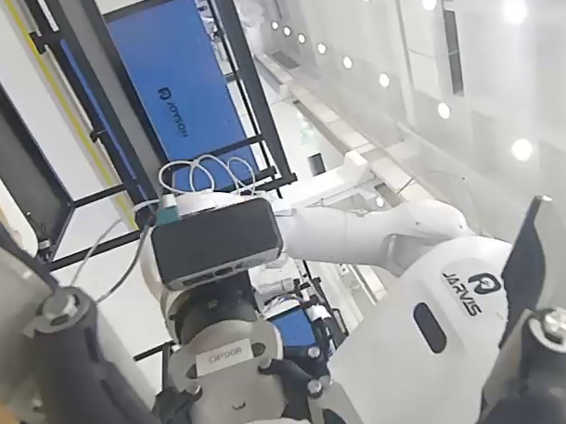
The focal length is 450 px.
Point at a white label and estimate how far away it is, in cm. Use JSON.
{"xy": [223, 357], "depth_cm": 27.7}
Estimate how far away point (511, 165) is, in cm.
631.6
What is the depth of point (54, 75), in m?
2.82
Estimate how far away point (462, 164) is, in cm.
705.6
